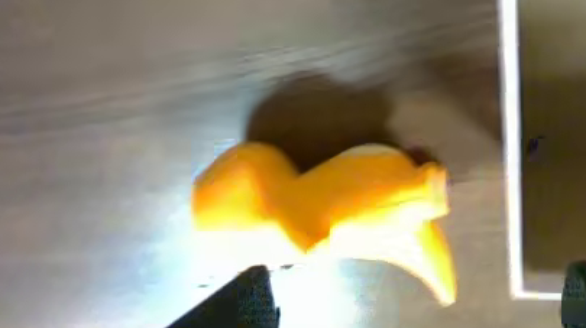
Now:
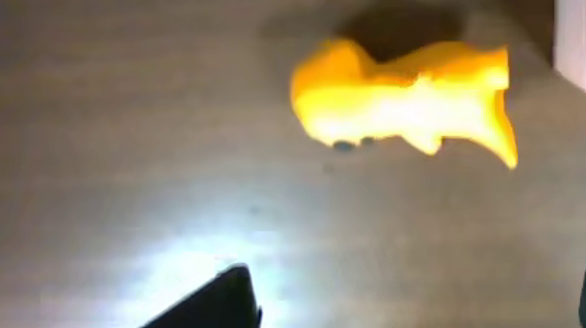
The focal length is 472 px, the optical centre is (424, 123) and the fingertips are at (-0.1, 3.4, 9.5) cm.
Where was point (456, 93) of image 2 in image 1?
[382, 228]
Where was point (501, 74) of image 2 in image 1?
[432, 207]
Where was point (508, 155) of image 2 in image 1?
[445, 291]
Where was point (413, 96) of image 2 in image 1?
[329, 242]
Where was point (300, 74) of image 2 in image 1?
[198, 201]
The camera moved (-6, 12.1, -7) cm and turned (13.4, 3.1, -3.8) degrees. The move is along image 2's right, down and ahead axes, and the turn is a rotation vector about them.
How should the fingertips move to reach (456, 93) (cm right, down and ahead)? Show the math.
Same point in image 1: (382, 228)
Lens distortion: small
With the camera's turn undone = (382, 228) rotated by (-13.4, -3.1, 3.8) degrees = (340, 349)
Disparity in y = 349 − 93 = 256 px
Pixels from centre = 349 − 123 = 226 px
Depth = (focal length × move down − pixels from centre × move ahead) ÷ disparity = (472 × 12.1 − 226 × (-7)) ÷ 256 = (5711.2 − (-1582)) ÷ 256 = 7293.2 ÷ 256 = 28.5 cm
Right of the camera = (x − centre x) × depth ÷ focal length = (456 − 424) × 28.5 ÷ 472 = 1.9 cm
Down from the camera = (y − centre y) × depth ÷ focal length = (93 − 123) × 28.5 ÷ 472 = -1.8 cm
From the fingertips = (right, down, depth) − fingertips = (1.9, -1.8, 28.5) − (-0.1, 3.4, 9.5) = (2.0, -5.2, 19.0) cm
Between the fingers? no
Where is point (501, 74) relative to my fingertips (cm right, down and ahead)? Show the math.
Same point in image 1: (432, 207)
Lens distortion: small
With the camera's turn undone = (432, 207) rotated by (-13.4, -3.1, 3.8) degrees = (396, 328)
Disparity in y = 328 − 74 = 254 px
Pixels from centre = 328 − 123 = 205 px
Depth = (focal length × move down − pixels from centre × move ahead) ÷ disparity = (472 × 12.1 − 205 × (-7)) ÷ 254 = (5711.2 − (-1435)) ÷ 254 = 7146.2 ÷ 254 = 28.1 cm
Right of the camera = (x − centre x) × depth ÷ focal length = (501 − 424) × 28.1 ÷ 472 = 4.6 cm
Down from the camera = (y − centre y) × depth ÷ focal length = (74 − 123) × 28.1 ÷ 472 = -2.9 cm
From the fingertips = (right, down, depth) − fingertips = (4.6, -2.9, 28.1) − (-0.1, 3.4, 9.5) = (4.7, -6.3, 18.6) cm
Between the fingers? no
